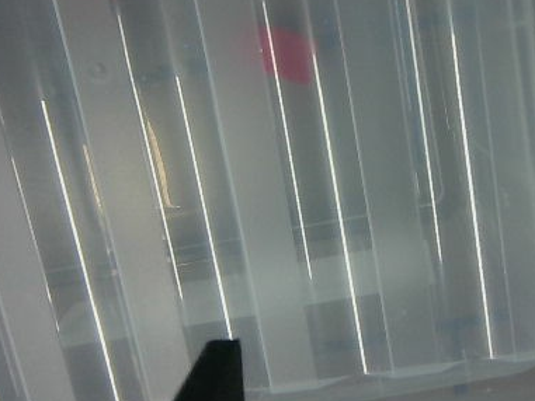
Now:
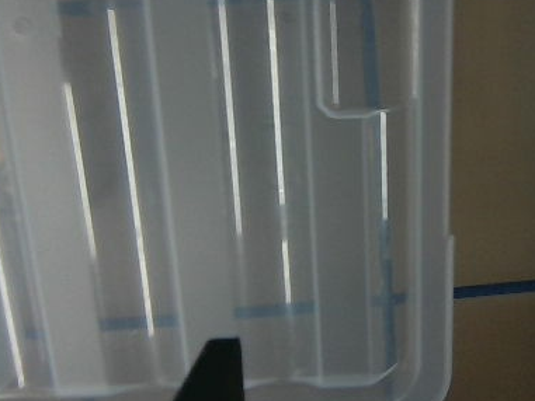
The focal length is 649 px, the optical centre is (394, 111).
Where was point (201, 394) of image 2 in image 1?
on the gripper
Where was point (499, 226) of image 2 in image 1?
out of view
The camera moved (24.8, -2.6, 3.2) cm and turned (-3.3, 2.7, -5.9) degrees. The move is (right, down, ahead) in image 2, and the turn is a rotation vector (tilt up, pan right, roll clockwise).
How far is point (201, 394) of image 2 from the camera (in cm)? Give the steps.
In image 1: it moves with the camera, so can't triangulate
Depth by eye ≈ 12.0 cm
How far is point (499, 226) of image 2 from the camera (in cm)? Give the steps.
In image 1: out of view, so can't triangulate
Depth by eye ≈ 49.2 cm
